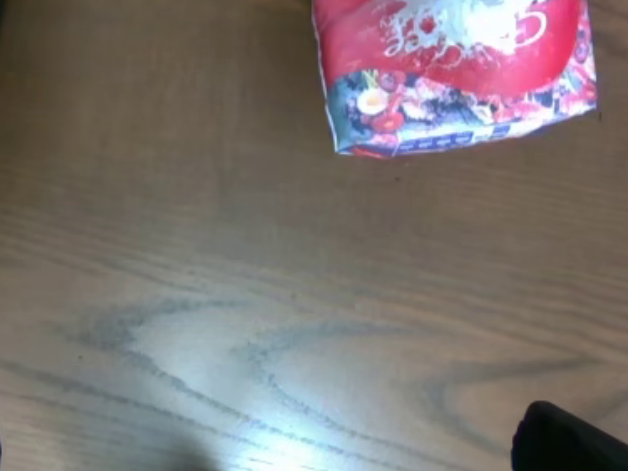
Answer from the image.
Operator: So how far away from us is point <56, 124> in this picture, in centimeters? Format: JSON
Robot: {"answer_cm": 32.4}
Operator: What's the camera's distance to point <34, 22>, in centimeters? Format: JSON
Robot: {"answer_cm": 32.0}
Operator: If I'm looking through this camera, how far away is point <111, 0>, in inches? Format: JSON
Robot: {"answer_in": 12.7}
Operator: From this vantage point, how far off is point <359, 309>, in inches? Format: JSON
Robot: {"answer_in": 13.4}
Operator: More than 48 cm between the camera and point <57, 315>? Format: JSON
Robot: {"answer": false}
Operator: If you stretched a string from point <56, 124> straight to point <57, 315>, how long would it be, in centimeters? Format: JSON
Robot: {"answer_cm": 12.1}
